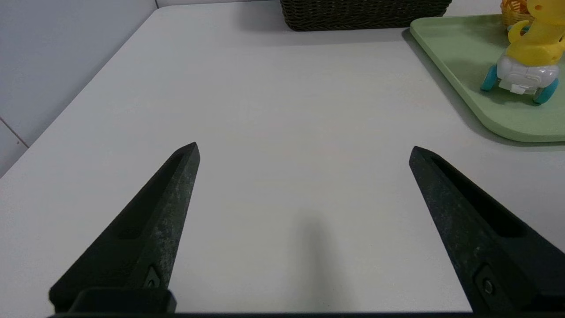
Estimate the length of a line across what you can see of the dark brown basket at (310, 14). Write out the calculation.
True size ≈ 23.2 cm
Opposite edges: (284, 15), (442, 15)
Size in pixels = 442 − 284 = 158 px
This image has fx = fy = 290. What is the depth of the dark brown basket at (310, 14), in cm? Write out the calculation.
Distance = focal length × true size ÷ size in pixels = 290 × 23.2 ÷ 158 = 42.6 cm
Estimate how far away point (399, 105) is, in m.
0.29
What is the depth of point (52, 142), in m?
0.28
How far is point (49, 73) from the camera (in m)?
0.31
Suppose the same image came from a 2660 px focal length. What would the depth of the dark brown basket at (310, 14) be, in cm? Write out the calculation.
Distance = focal length × true size ÷ size in pixels = 2660 × 23.2 ÷ 158 = 390.6 cm
